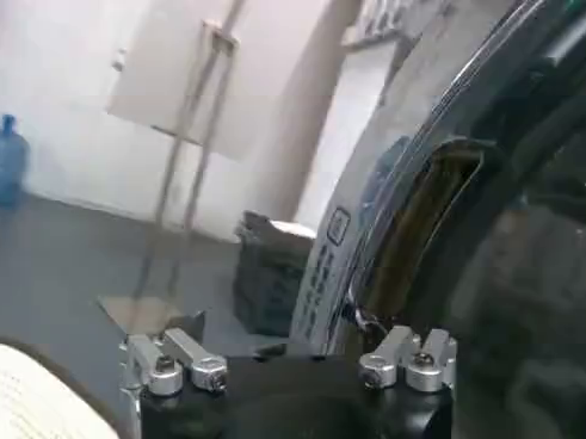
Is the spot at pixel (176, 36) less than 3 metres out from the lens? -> Yep.
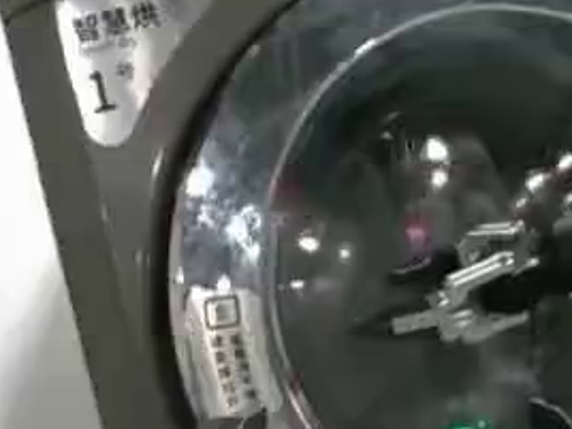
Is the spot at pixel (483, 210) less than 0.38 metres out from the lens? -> Nope.
